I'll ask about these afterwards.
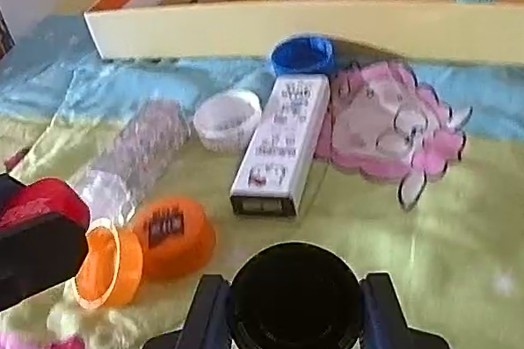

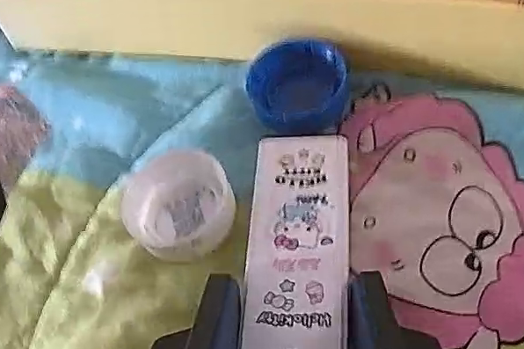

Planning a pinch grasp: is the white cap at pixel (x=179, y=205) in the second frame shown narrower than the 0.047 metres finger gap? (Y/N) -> Y
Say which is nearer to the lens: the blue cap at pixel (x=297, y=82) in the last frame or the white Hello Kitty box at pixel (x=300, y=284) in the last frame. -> The nearer one is the white Hello Kitty box.
